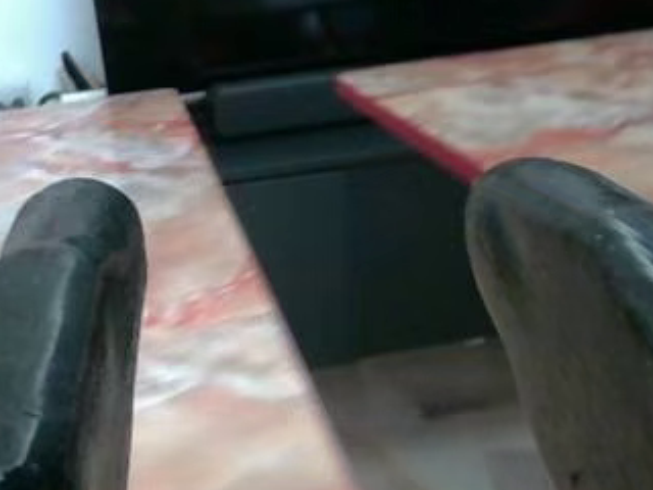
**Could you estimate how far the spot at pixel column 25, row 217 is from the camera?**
8.7 centimeters

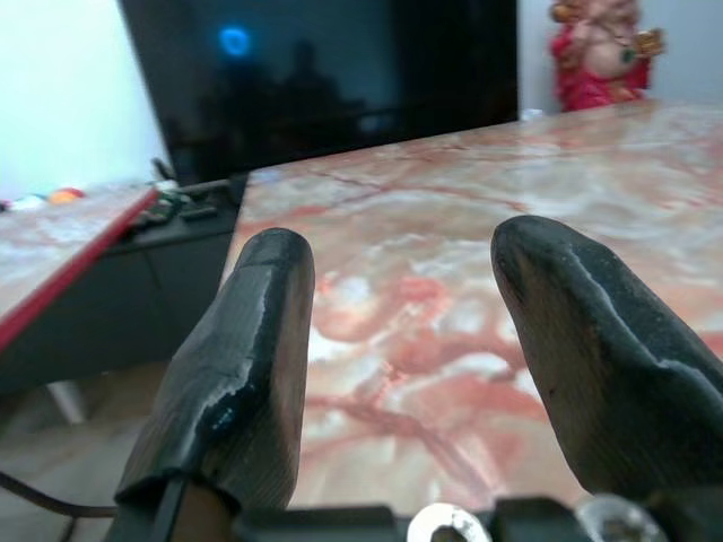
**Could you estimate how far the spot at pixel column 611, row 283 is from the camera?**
6.7 centimeters

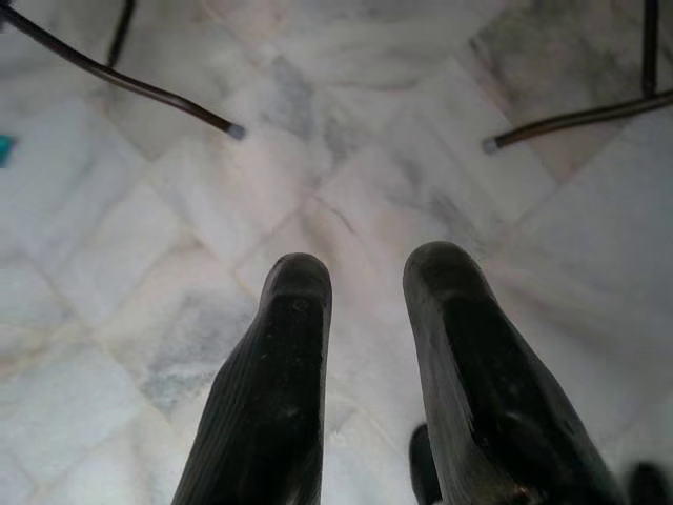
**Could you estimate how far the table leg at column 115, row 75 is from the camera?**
71.5 centimeters

